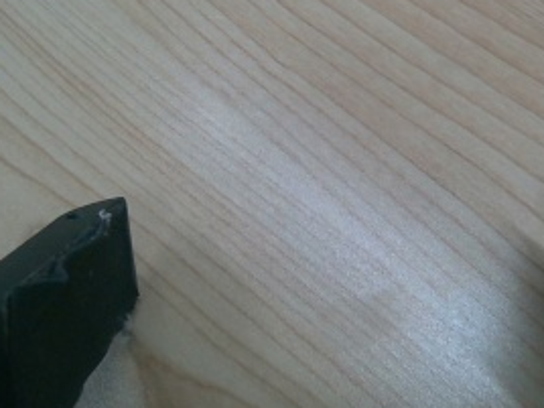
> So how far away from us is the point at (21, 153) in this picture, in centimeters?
12.2 centimeters
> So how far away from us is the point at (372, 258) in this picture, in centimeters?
10.2 centimeters
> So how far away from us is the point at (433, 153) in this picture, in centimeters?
11.1 centimeters
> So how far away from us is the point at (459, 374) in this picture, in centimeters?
9.0 centimeters
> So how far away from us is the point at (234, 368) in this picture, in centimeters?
9.5 centimeters
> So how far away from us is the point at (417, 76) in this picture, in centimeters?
12.2 centimeters
